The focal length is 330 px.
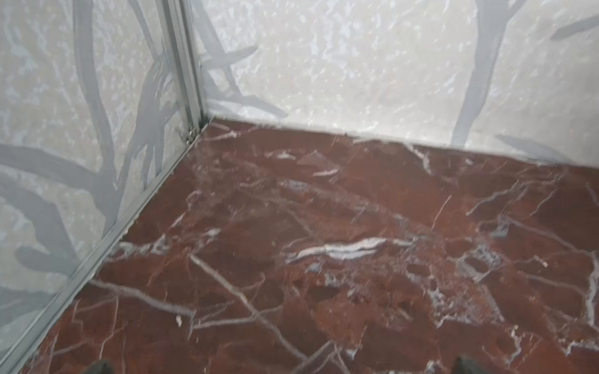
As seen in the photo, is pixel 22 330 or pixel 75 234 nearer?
pixel 22 330

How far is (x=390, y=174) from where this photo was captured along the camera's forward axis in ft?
1.336

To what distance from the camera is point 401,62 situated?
0.436m

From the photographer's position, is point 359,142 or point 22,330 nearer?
point 22,330

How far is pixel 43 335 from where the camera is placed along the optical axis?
25.5cm

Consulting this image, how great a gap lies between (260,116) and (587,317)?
42.7cm

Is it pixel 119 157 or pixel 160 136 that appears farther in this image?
pixel 160 136

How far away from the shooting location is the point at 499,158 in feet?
1.423

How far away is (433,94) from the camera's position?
0.451 m

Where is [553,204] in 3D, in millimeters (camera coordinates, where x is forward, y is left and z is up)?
(375, -270, -18)

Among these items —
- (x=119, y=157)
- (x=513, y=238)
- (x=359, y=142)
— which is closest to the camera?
(x=513, y=238)

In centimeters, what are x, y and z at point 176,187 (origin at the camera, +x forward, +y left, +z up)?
(38.4, 14.5, 0.0)

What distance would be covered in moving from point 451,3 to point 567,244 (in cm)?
26.6

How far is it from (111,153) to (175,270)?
0.175 meters

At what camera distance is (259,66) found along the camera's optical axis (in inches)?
18.70

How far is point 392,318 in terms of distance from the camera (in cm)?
27.5

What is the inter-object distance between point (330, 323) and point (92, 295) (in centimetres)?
20.5

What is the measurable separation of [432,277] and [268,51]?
33.6cm

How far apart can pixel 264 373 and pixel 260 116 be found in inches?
14.31

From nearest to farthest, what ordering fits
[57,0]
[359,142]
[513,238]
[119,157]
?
[57,0] < [513,238] < [119,157] < [359,142]

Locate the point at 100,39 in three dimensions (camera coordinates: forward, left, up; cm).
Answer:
(34.4, 21.2, 14.7)

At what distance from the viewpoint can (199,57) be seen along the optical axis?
0.481 m

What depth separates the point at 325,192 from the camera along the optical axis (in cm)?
38.2
